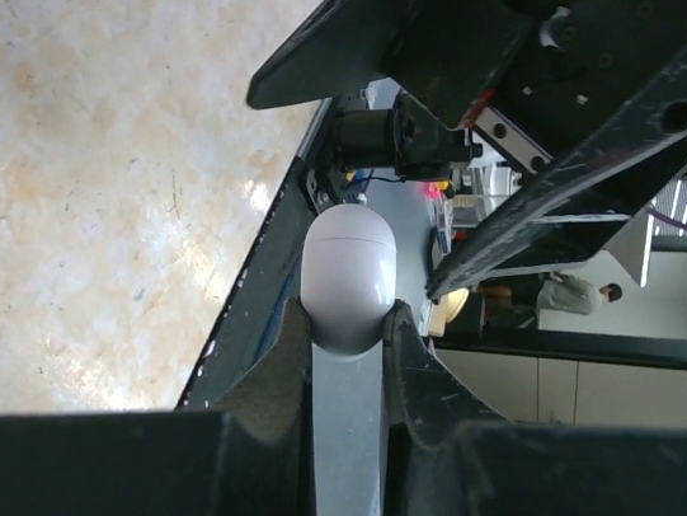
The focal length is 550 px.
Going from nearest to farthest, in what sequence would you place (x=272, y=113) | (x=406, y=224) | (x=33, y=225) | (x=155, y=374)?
(x=33, y=225) < (x=155, y=374) < (x=272, y=113) < (x=406, y=224)

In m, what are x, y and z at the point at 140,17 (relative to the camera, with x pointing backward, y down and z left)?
(-0.319, -0.141, 0.119)

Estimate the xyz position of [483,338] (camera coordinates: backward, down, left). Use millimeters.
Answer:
(-4298, 630, -1095)

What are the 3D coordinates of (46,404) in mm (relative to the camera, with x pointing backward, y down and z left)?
(-273, 72, 146)

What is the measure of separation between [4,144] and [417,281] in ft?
2.522

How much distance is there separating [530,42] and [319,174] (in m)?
0.355

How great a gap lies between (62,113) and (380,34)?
17.0 centimetres

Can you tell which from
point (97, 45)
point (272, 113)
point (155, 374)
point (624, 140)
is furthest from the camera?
point (272, 113)

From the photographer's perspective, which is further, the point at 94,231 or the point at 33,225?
the point at 94,231

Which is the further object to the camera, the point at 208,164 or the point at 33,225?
the point at 208,164

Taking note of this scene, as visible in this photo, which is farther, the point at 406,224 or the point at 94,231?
the point at 406,224

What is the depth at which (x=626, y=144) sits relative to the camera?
14.6cm

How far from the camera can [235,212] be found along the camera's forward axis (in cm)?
42.5

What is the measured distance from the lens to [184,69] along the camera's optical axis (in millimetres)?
360

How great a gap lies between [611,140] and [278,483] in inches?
5.01

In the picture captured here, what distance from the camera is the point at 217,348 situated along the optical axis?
408 millimetres

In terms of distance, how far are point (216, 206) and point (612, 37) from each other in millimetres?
294

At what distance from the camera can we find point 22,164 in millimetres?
254

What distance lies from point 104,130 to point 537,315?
4355 millimetres

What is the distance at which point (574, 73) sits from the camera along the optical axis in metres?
0.192

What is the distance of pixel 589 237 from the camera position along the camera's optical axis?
18.9cm

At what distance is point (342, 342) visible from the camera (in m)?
0.132

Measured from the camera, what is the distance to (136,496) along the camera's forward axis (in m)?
0.035
